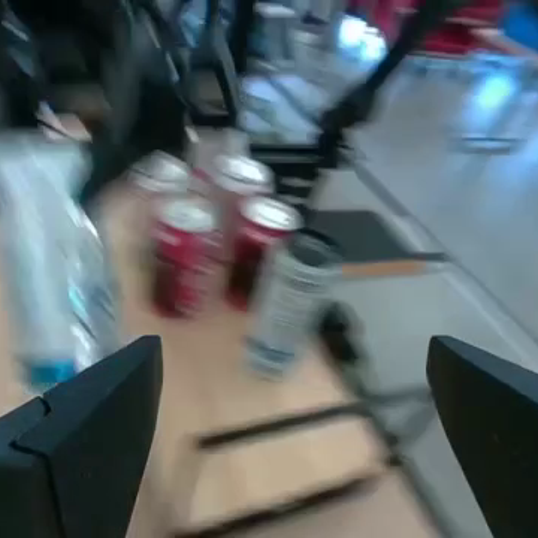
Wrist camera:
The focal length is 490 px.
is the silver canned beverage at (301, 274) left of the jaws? No
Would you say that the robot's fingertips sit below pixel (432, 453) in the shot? No
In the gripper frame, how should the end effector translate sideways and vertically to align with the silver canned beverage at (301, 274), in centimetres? Right: 3.0 cm / down: 8.0 cm
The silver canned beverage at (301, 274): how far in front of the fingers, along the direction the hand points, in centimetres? Approximately 27.9 cm
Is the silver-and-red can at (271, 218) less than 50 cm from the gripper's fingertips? Yes
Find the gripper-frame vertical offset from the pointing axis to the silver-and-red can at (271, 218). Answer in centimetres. Down: 6.1 cm
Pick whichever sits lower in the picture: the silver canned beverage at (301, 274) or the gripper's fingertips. The gripper's fingertips
